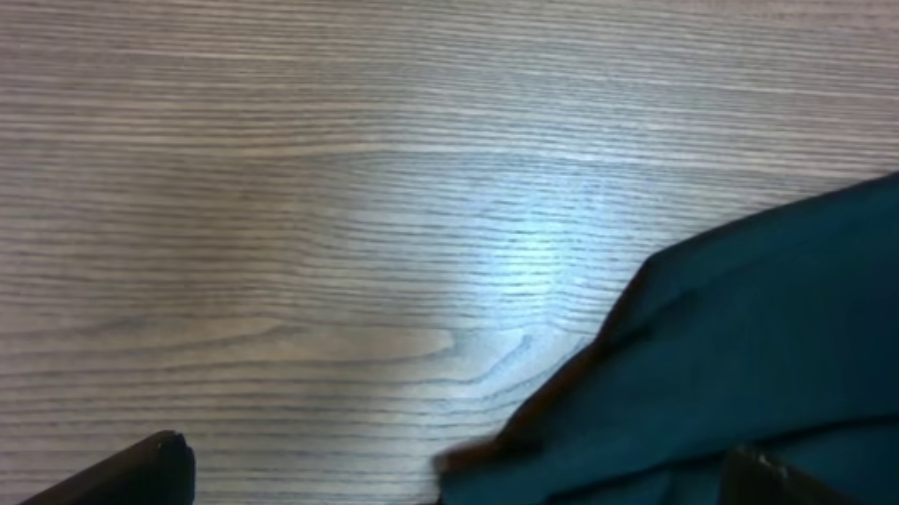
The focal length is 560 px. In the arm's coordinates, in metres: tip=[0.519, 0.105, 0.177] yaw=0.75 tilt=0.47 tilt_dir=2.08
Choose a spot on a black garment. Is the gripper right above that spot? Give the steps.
Black garment: at (800, 336)
Spot straight below the gripper: (413, 335)
Offset right in the picture ≈ 0.208 m
Offset up in the picture ≈ -0.003 m
Picture right, in the arm's axes = (cos(yaw), sin(yaw)) = (cos(0.75), sin(0.75)) = (0.732, 0.682)
Picture up, in the arm's axes = (-sin(yaw), cos(yaw)) = (-0.682, 0.732)
Move = offset right × picture right + offset up × picture up = 0.208 × (0.732, 0.682) + (-0.003) × (-0.682, 0.732) = (0.154, 0.140) m
Goal = tip + move = (0.519, 0.105) + (0.154, 0.140) = (0.673, 0.245) m
Length of the move = √(0.154² + 0.140²) = 0.208 m
Lined up (within 0.02 m)? 0.208 ≥ 0.02, so no
